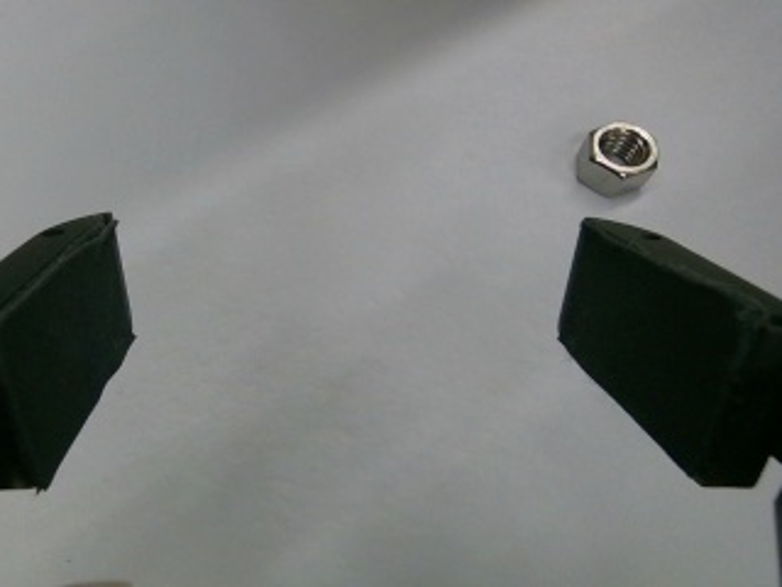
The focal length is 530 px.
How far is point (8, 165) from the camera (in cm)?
20.4
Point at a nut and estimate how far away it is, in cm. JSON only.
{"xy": [619, 152], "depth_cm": 17.6}
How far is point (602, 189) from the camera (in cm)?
17.5
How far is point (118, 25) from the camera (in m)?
0.233
